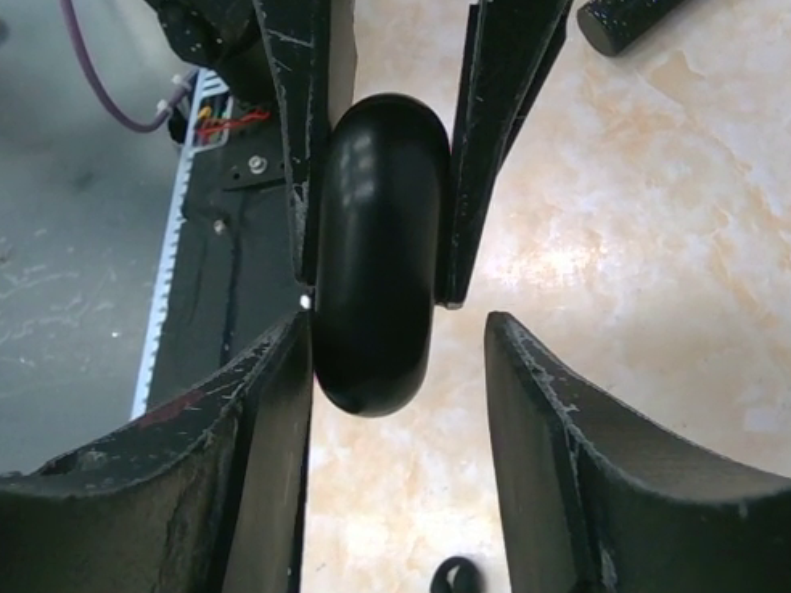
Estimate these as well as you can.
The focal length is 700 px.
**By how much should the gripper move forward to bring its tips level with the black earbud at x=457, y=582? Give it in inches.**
Roughly 0.3 in.

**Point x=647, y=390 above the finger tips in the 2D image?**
No.

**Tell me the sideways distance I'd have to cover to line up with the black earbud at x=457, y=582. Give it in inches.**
Roughly 0.9 in right for the black earbud at x=457, y=582.

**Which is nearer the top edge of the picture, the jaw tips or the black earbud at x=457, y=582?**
The jaw tips are nearer the top of the picture than the black earbud at x=457, y=582.

